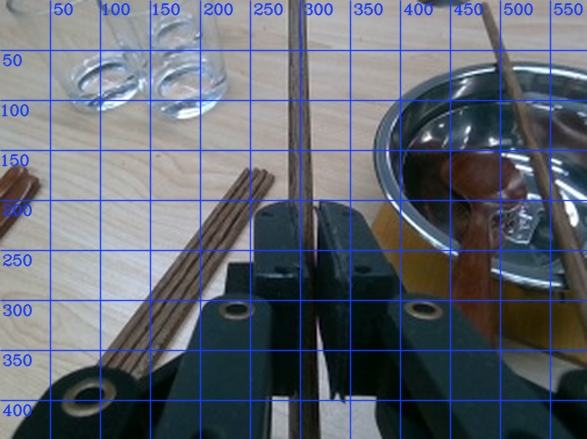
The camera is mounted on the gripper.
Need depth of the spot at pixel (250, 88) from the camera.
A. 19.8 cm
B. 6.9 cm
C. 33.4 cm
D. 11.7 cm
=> C
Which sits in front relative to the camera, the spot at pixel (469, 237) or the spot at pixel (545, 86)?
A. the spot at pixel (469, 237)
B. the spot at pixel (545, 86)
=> A
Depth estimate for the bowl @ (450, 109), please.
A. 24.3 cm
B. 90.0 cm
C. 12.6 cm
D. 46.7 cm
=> A
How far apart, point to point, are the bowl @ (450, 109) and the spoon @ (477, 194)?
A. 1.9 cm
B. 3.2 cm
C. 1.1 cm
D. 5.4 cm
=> D
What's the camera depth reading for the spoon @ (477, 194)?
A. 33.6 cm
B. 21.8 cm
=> B
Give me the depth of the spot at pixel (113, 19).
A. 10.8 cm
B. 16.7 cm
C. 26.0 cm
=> C
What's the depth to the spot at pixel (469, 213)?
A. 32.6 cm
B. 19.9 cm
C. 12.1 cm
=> B
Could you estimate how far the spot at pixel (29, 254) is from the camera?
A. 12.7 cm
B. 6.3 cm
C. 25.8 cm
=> C
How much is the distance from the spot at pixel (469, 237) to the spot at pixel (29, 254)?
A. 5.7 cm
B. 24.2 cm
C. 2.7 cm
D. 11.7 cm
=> B
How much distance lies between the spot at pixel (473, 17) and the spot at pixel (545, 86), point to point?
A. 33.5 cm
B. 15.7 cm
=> B
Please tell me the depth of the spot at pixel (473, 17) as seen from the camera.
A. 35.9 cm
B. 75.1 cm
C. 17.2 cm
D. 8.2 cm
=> A
